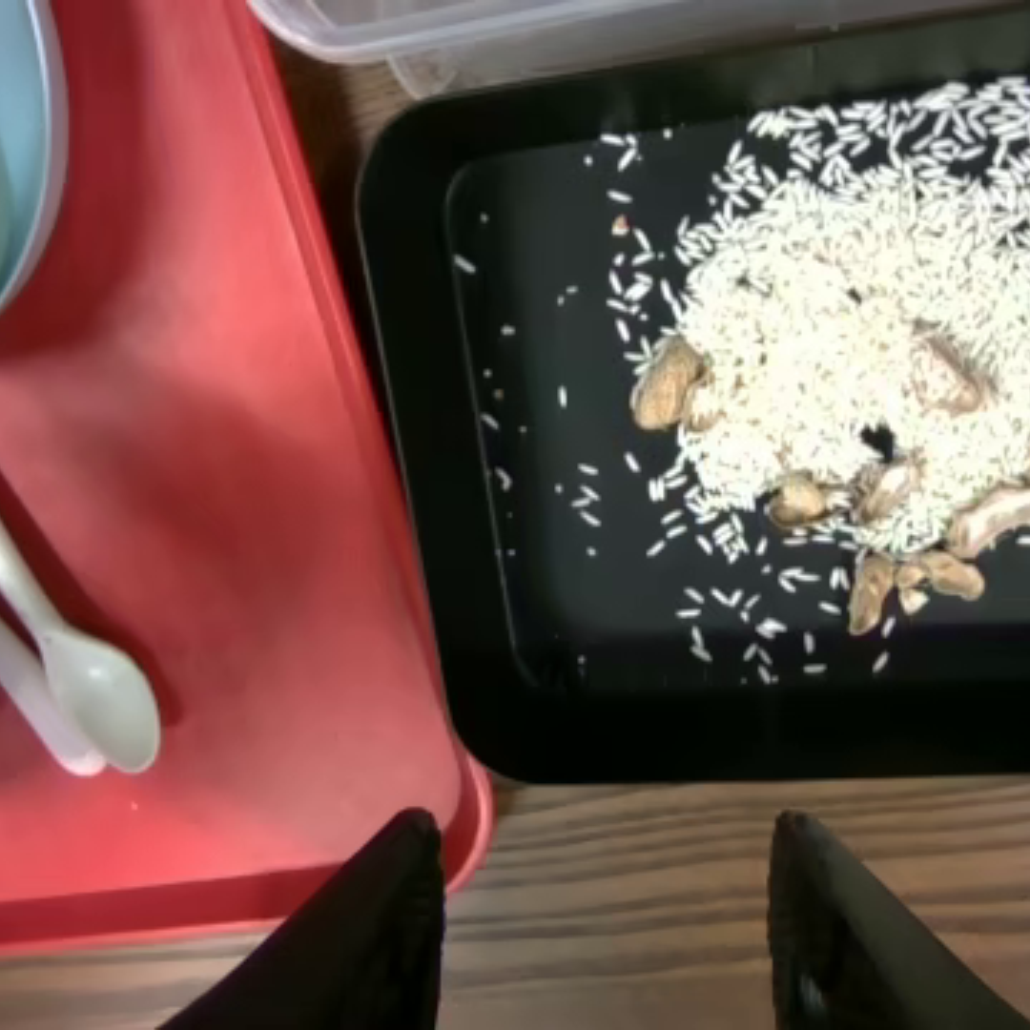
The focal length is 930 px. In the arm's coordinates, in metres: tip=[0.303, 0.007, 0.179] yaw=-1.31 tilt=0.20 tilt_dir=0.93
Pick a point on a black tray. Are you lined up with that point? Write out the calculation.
Black tray: at (1017, 688)
Where the gripper would land: (684, 463)
Error right in the picture ~ 0.100 m
Error up in the picture ~ -0.064 m
Picture right, in the arm's axes = (cos(yaw), sin(yaw)) = (cos(-1.31), sin(-1.31)) = (0.258, -0.966)
Picture up, in the arm's axes = (-sin(yaw), cos(yaw)) = (0.966, 0.258)
Move = error right * picture right + error up * picture up = 0.100 * (0.258, -0.966) + (-0.064) * (0.966, 0.258) = (-0.036, -0.113) m
Goal = tip + move = (0.303, 0.007) + (-0.036, -0.113) = (0.267, -0.106) m
Distance to move = sqrt((-0.036)**2 + (-0.113)**2) = 0.119 m
Lined up (within 0.02 m)? 0.119 >= 0.02, so no
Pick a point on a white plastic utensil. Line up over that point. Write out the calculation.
White plastic utensil: at (92, 676)
Where the gripper would land: (684, 463)
Error right in the picture ~ -0.200 m
Error up in the picture ~ -0.082 m
Picture right, in the arm's axes = (cos(yaw), sin(yaw)) = (cos(-1.31), sin(-1.31)) = (0.258, -0.966)
Picture up, in the arm's axes = (-sin(yaw), cos(yaw)) = (0.966, 0.258)
Move = error right * picture right + error up * picture up = -0.200 * (0.258, -0.966) + (-0.082) * (0.966, 0.258) = (-0.131, 0.172) m
Goal = tip + move = (0.303, 0.007) + (-0.131, 0.172) = (0.172, 0.179) m
Distance to move = sqrt((-0.131)**2 + 0.172**2) = 0.216 m
Lined up already (within 0.02 m)? 0.216 >= 0.02, so no
